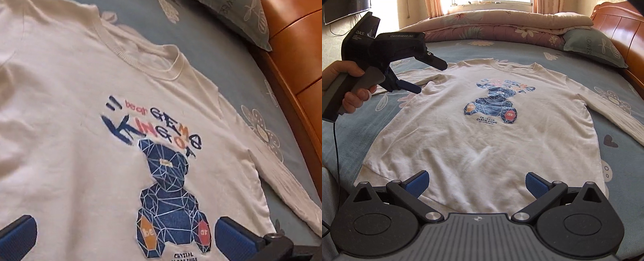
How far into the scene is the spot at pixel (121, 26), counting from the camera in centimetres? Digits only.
40.1
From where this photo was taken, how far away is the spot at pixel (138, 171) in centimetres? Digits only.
25.9
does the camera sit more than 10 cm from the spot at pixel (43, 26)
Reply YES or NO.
YES
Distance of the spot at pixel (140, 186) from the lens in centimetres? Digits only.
24.9
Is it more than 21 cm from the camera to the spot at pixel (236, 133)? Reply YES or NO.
YES
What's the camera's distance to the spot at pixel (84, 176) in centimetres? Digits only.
20.8
